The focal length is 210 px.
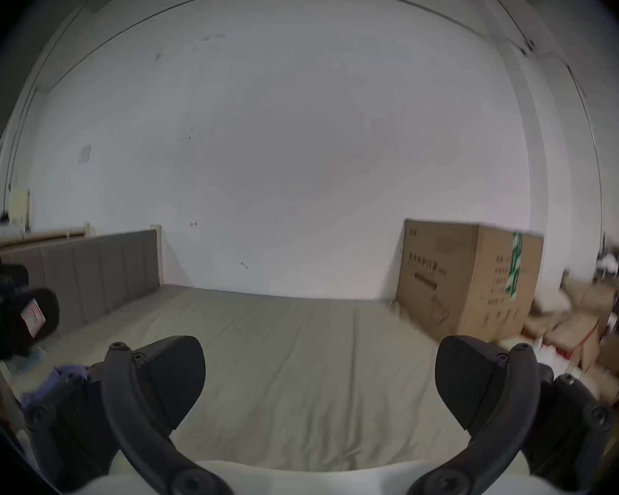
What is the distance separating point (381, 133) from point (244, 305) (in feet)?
3.993

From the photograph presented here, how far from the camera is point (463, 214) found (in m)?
1.124

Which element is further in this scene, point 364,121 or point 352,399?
point 364,121

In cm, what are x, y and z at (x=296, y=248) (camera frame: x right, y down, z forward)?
(-7.1, 0.8, 115.5)

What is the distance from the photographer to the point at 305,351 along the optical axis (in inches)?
26.04

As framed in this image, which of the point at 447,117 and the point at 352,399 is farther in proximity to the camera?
the point at 447,117

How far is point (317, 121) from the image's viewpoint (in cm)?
104.7

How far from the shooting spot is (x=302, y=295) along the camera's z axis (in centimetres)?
119.0

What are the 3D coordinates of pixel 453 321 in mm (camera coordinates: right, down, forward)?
(547, 287, 640)

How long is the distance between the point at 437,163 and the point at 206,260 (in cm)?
154.3

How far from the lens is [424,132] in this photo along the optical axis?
3.407 feet

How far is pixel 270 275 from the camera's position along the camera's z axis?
1170 millimetres

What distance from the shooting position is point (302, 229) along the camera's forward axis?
3.743ft

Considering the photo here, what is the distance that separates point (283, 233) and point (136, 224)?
3.390ft

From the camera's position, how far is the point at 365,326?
0.861m

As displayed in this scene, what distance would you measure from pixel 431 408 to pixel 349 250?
0.894 meters

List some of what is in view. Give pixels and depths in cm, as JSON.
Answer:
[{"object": "cardboard box", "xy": [464, 284], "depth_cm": 61.3}]

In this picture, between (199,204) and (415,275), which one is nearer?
(415,275)
